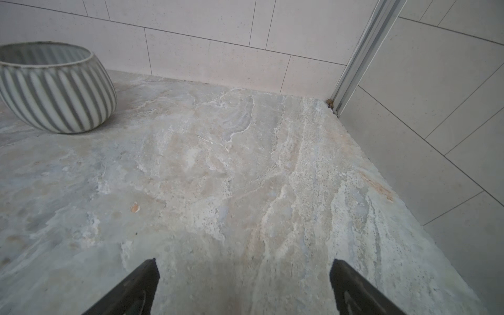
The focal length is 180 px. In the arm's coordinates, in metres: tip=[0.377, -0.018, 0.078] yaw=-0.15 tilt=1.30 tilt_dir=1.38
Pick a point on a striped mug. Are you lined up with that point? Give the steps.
Striped mug: at (56, 88)
Going straight down, the gripper lands at: (228, 304)
Gap right in the image ≈ -0.189 m
Gap up in the image ≈ 0.151 m
Image right, in the arm's axes = (cos(yaw), sin(yaw)) = (cos(-0.15), sin(-0.15)) = (0.989, -0.149)
Image up, in the arm's axes = (-sin(yaw), cos(yaw)) = (0.149, 0.989)
Move = gap right × image right + gap up × image up = -0.189 × (0.989, -0.149) + 0.151 × (0.149, 0.989) = (-0.164, 0.177) m
New position = tip + move = (0.377, -0.018) + (-0.164, 0.177) = (0.213, 0.159) m
Distance to move = √((-0.164)² + 0.177²) = 0.241 m
Lined up (within 0.02 m)? 0.241 ≥ 0.02, so no
